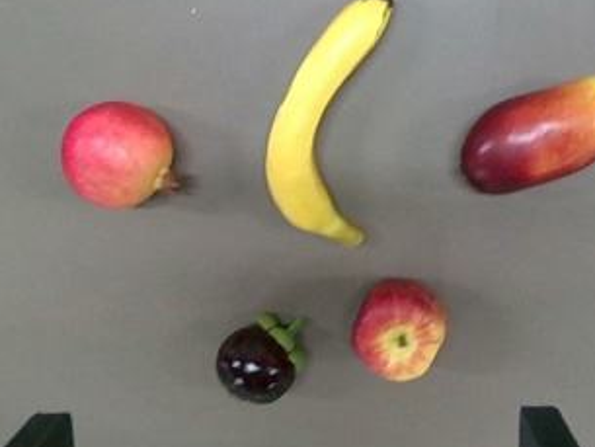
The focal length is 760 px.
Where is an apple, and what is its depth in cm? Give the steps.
Position in the image: (402, 319)
Endpoints: (375, 371), (423, 286)
Size in pixels = sqrt((423 - 375)**2 + (371 - 286)**2) = 98 px
Physical size ~ 7.0 cm
Distance = focal length * physical size / size in pixels = 760 * 7.0 / 98 = 54.3 cm
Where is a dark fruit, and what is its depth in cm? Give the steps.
Position in the image: (258, 358)
Endpoints: (217, 358), (303, 358)
Size in pixels = 303 - 217 = 86 px
Physical size ~ 6.5 cm
Distance = focal length * physical size / size in pixels = 760 * 6.5 / 86 = 57.4 cm
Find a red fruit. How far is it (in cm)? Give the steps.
Position in the image: (116, 147)
Endpoints: (61, 162), (173, 148)
Size in pixels = sqrt((173 - 61)**2 + (162 - 148)**2) = 113 px
Physical size ~ 7.8 cm
Distance = focal length * physical size / size in pixels = 760 * 7.8 / 113 = 52.5 cm
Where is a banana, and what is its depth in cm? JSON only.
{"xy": [297, 190], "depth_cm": 56.0}
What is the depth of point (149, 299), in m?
0.610
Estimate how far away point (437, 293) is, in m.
0.598
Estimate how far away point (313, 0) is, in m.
0.566
